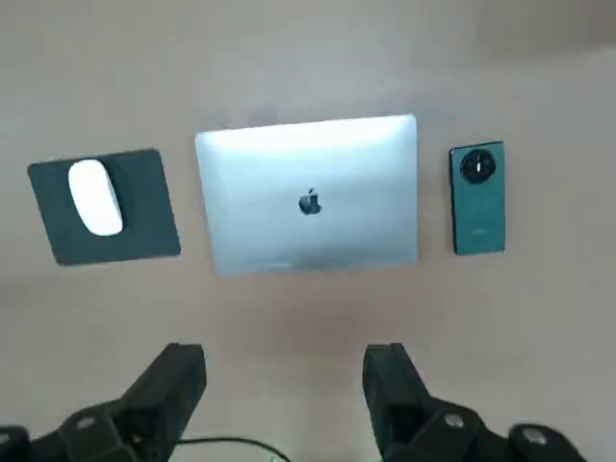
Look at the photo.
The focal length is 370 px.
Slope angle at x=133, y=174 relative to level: 0 deg
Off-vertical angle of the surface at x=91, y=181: 87 deg
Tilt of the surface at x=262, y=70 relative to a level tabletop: 0 deg
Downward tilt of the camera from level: 75 deg
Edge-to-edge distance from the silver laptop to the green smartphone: 45 mm
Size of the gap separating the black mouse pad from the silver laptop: 53 mm
